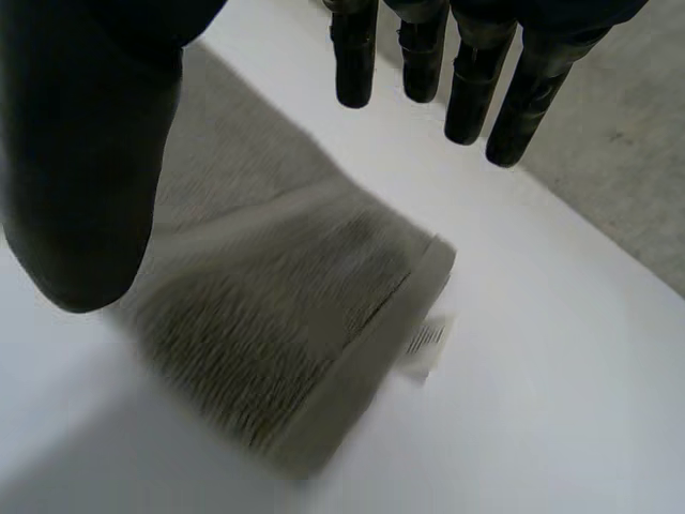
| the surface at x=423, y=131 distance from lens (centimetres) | 51 |
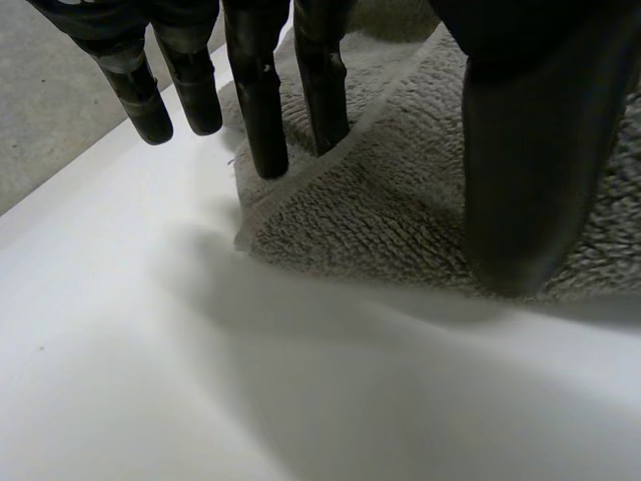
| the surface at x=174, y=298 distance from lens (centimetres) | 19 |
